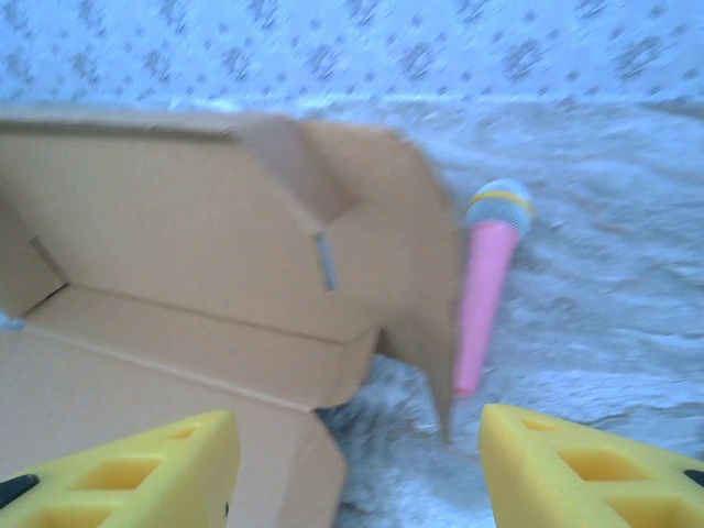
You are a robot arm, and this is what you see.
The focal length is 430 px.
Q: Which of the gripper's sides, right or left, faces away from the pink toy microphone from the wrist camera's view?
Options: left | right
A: left
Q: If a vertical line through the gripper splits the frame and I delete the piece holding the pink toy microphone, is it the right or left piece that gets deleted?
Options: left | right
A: right
